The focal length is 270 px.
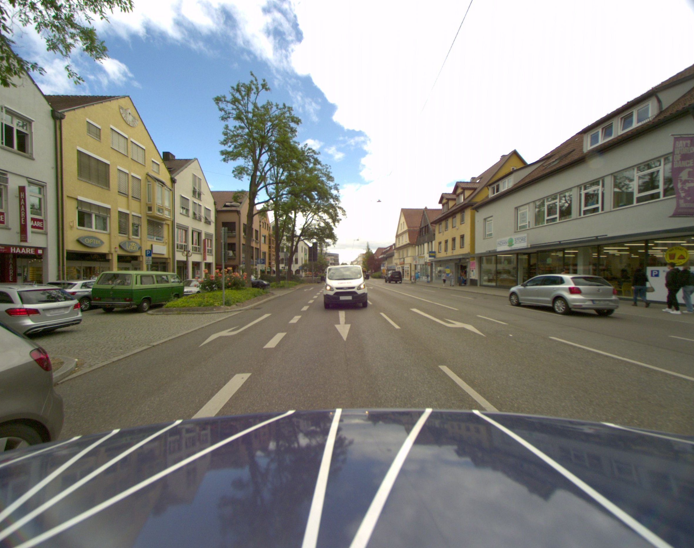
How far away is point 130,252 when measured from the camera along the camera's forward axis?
21702 millimetres

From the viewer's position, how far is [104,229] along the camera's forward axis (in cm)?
1995

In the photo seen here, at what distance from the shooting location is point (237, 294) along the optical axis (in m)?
15.0

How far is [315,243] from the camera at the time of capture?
40619 mm

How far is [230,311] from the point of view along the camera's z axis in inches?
466

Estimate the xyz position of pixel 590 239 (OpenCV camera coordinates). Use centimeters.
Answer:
(1345, -189, 1520)

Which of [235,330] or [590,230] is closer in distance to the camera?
[235,330]

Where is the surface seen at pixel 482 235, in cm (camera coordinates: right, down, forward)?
(1316, -369, 2639)

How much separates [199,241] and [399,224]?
4170cm

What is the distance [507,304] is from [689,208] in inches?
284

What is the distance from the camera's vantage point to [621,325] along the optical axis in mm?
8066

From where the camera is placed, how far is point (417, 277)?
46734mm

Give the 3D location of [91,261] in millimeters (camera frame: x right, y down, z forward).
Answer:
(-20648, -1018, 20869)

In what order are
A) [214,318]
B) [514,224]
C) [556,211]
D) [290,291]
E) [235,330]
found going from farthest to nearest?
[290,291]
[514,224]
[556,211]
[214,318]
[235,330]

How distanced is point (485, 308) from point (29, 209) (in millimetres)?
23829

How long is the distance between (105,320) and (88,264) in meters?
15.3

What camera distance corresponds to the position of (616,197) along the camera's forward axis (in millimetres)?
14269

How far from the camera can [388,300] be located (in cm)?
1512

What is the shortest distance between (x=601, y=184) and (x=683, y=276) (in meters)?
7.42

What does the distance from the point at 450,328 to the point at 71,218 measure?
23.6 meters

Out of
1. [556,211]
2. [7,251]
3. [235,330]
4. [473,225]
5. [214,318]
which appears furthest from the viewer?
[473,225]

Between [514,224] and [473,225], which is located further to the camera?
[473,225]
